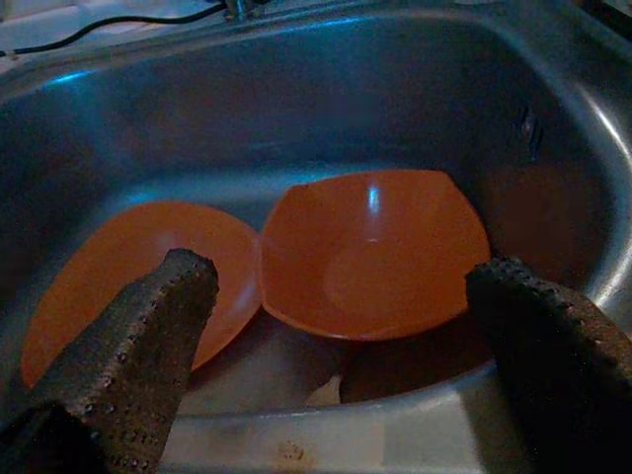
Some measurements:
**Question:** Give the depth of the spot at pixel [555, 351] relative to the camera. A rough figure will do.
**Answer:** The spot at pixel [555, 351] has a depth from the camera of 7 centimeters.

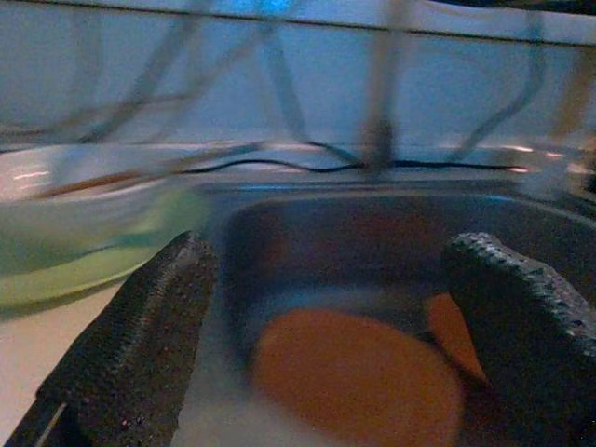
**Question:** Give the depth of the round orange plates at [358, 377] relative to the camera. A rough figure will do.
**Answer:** The round orange plates at [358, 377] has a depth from the camera of 42 centimeters.

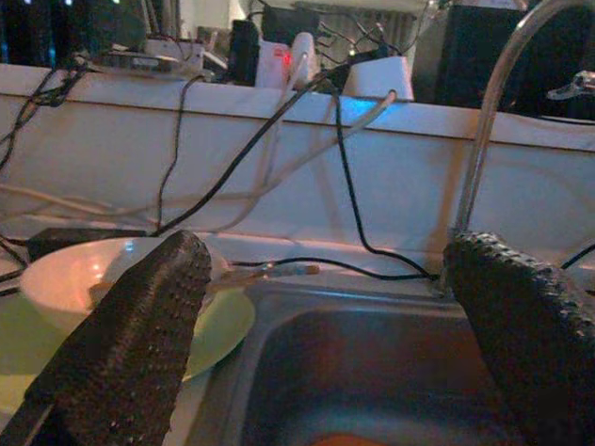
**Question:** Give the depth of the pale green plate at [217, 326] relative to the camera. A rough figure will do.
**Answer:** The pale green plate at [217, 326] has a depth from the camera of 36 centimeters.

